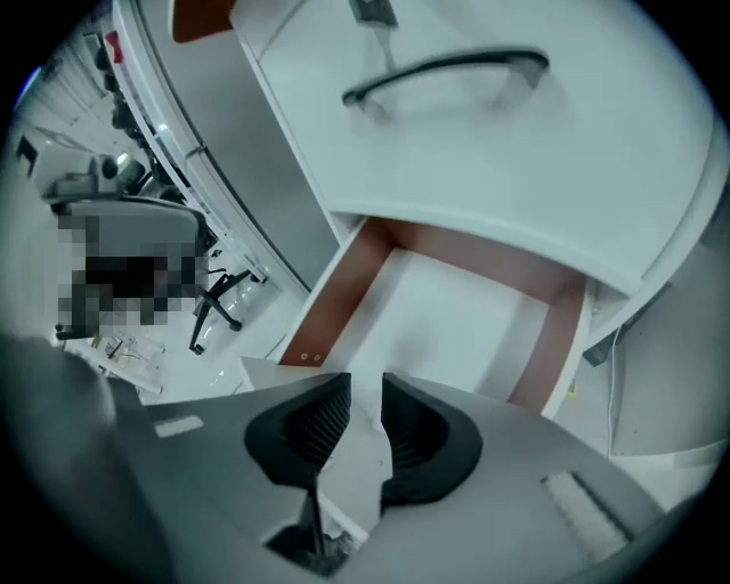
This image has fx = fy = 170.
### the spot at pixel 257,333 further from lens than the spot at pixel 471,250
Yes

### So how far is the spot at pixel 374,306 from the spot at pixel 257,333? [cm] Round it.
About 89 cm

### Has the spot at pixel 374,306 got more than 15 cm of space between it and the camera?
Yes

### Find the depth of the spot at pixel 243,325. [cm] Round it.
About 94 cm

